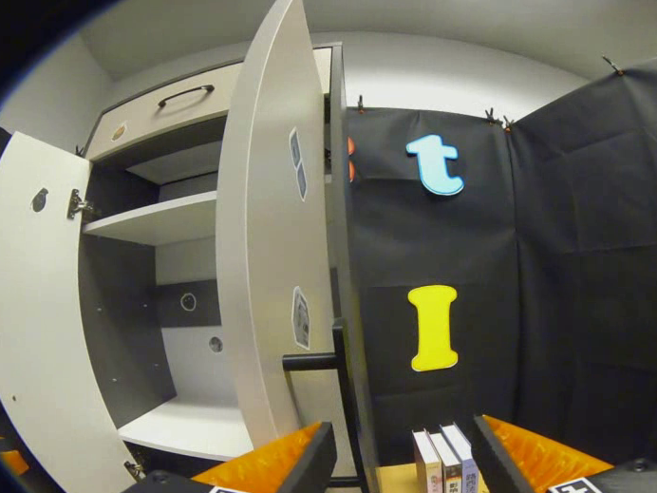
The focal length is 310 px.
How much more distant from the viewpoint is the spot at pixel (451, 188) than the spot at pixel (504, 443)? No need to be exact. The extra depth of the spot at pixel (451, 188) over the spot at pixel (504, 443) is 95 cm.
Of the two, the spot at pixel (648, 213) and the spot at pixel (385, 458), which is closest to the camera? From the camera's viewpoint, the closer of the spot at pixel (648, 213) and the spot at pixel (385, 458) is the spot at pixel (648, 213).
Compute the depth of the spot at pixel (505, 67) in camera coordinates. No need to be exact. In this image, the depth of the spot at pixel (505, 67) is roughly 147 cm.
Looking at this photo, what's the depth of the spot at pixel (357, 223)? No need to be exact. The spot at pixel (357, 223) sits 102 cm from the camera.
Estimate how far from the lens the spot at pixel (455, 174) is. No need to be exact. In this image, the depth of the spot at pixel (455, 174) is roughly 105 cm.
